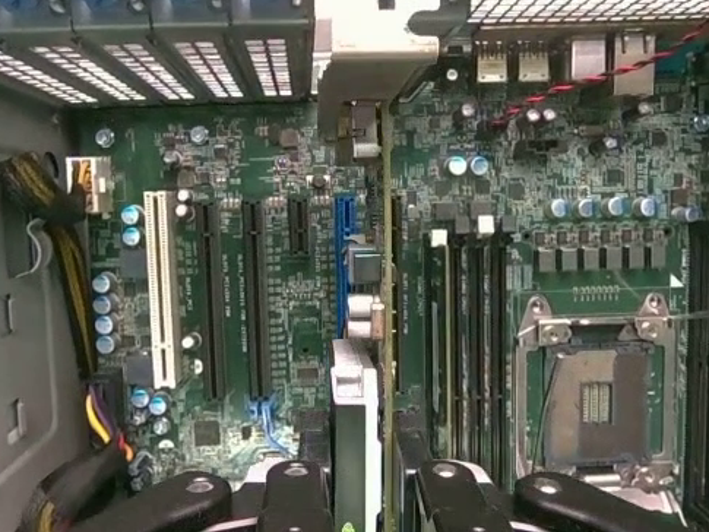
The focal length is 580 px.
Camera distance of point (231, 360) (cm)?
Close to 26.4 centimeters.
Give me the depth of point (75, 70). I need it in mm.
Roughly 184 millimeters.
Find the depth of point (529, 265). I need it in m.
Somewhere near 0.271 meters.
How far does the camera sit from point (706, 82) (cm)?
Approximately 26.6 centimeters.
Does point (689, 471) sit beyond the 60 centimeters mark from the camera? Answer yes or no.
No
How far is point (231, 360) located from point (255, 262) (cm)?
Just about 4.7 centimeters.
